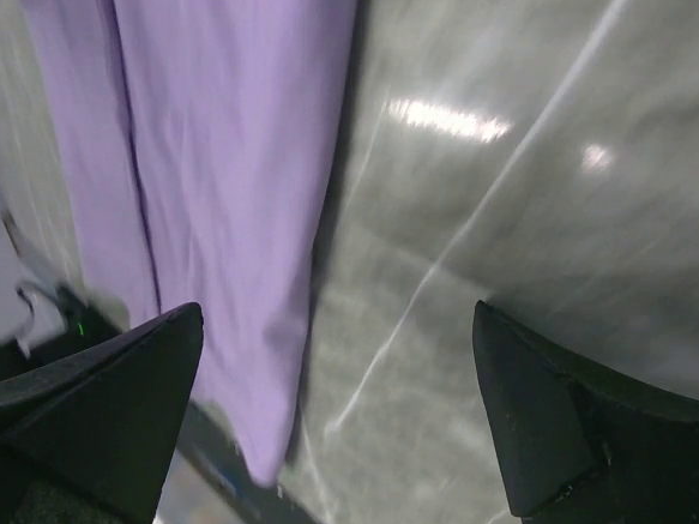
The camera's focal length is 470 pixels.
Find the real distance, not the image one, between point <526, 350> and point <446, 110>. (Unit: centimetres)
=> I get 6.7 centimeters.
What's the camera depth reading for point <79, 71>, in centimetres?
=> It's about 26.5 centimeters away.
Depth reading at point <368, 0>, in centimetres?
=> Somewhere near 13.1 centimeters.
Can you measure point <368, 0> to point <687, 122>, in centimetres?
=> It comes to 8.6 centimeters.
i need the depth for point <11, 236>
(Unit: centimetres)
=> Around 69.8 centimeters.
